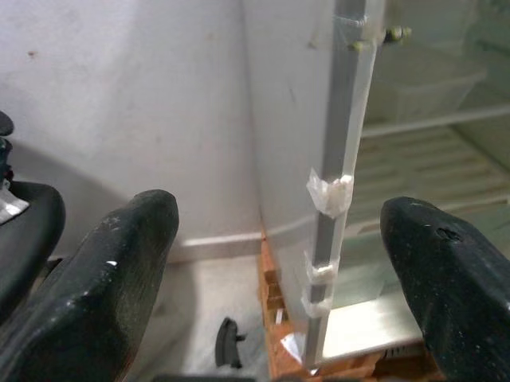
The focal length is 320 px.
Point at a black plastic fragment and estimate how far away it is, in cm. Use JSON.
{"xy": [227, 338], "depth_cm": 84.3}
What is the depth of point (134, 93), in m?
0.665
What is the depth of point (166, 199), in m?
0.094
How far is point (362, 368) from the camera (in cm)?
66.1
